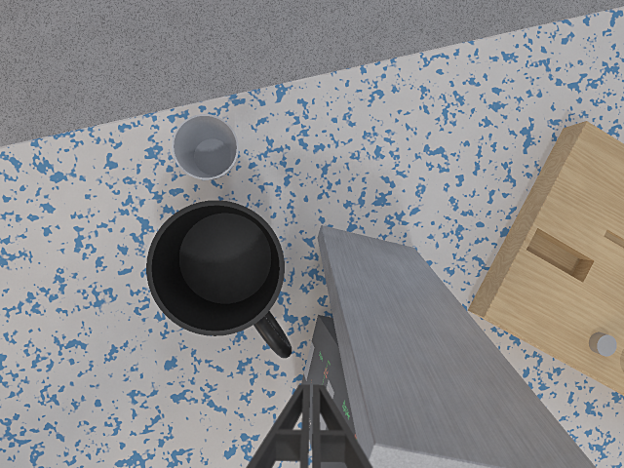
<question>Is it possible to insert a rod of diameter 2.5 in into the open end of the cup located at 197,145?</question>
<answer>no</answer>
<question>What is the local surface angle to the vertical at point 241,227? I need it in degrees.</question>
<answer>approx. 90°</answer>
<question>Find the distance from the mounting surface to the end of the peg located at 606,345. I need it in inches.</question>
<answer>approx. 0.4 in</answer>
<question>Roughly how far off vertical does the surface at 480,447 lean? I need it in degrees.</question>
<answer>approx. 15°</answer>
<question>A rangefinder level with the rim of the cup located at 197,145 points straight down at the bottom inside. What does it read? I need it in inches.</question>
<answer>approx. 2.0 in</answer>
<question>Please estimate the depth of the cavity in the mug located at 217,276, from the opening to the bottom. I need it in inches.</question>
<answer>approx. 3.2 in</answer>
